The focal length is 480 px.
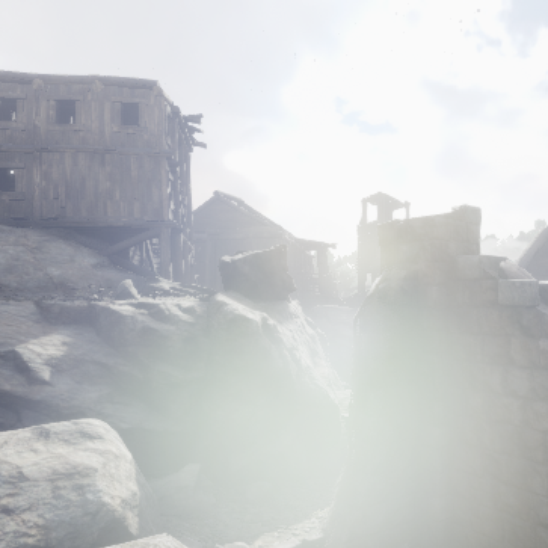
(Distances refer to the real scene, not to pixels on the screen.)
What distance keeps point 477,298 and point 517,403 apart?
1.60 m

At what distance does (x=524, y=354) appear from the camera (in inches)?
240

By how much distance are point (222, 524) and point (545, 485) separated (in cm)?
665

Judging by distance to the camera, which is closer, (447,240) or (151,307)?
(447,240)

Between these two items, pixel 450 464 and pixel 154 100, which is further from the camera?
pixel 154 100

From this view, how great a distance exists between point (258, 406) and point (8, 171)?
16411 millimetres

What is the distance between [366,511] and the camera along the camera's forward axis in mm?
6641

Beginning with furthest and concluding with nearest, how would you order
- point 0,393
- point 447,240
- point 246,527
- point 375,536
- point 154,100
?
point 154,100 > point 0,393 > point 246,527 > point 447,240 > point 375,536

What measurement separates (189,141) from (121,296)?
1348cm

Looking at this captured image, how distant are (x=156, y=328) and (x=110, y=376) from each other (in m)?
1.66

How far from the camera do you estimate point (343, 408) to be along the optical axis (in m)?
16.0

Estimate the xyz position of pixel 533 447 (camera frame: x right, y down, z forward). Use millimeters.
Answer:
(3467, 2331, 5902)

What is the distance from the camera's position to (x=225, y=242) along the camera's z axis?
121ft

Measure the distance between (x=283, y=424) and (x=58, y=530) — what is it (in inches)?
272

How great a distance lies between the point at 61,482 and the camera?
7.70 m

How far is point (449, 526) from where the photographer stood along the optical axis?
6908mm

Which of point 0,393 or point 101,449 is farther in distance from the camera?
point 0,393

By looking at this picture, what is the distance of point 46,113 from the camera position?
2076 centimetres

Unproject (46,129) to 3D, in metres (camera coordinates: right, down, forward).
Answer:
(-8.62, -5.54, 20.68)

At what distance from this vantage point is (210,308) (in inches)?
528

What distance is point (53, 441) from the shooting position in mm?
8783

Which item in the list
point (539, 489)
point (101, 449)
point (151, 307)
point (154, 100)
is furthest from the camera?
point (154, 100)

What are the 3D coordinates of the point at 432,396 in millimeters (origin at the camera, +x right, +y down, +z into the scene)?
(2450, 1896, 7073)
